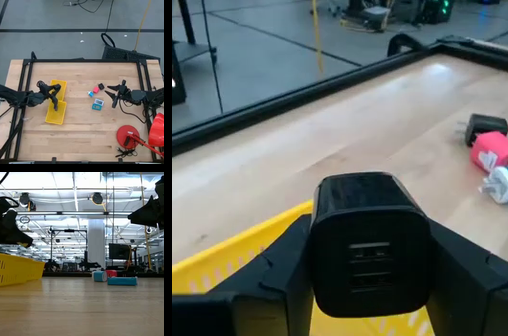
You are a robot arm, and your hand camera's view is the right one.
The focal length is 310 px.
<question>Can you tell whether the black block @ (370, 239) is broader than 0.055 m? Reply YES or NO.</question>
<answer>NO</answer>
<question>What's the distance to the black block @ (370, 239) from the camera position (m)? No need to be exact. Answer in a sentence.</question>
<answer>The estimated depth of the black block @ (370, 239) from the camera is 0.08 m.</answer>
